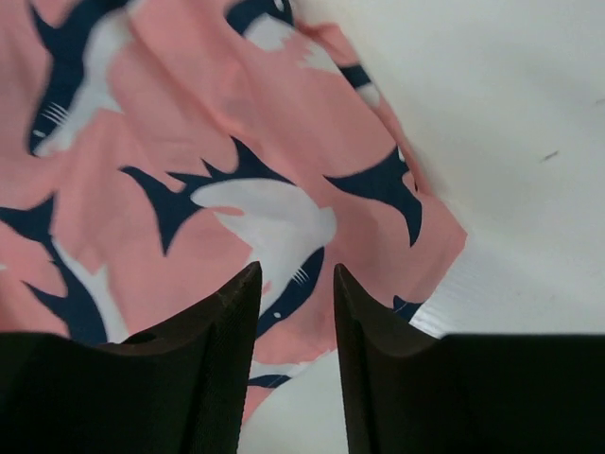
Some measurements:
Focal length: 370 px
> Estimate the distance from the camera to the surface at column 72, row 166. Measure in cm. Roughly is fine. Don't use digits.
twenty-one centimetres
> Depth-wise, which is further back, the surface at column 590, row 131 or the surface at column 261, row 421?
the surface at column 261, row 421
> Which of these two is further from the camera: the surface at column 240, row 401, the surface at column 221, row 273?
the surface at column 221, row 273
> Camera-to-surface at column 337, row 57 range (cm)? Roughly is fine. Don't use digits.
nineteen centimetres
